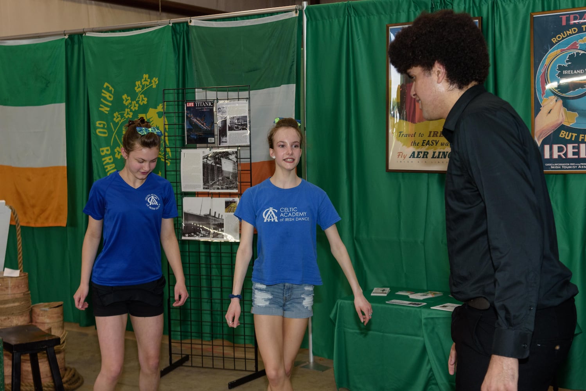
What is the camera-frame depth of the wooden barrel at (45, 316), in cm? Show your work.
Edges: (58, 301), (58, 336)
Physical size across the line of sight ≈ 21.9 cm
Size in pixels = 336 − 301 = 35 px
Focal length ≈ 570 px
Depth = focal length × physical size / size in pixels = 570 × 21.9 / 35 = 356.7 cm
